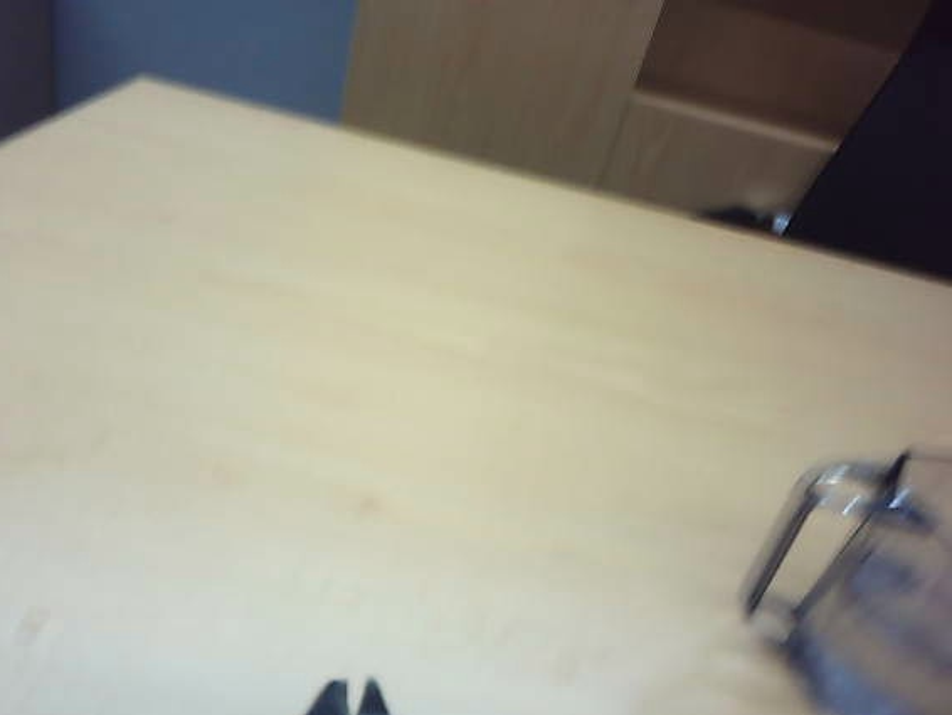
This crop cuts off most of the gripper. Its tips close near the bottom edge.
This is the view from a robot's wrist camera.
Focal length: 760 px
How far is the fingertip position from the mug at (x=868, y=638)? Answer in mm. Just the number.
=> 271
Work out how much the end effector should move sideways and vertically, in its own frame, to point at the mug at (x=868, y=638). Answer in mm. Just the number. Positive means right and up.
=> [176, -141]
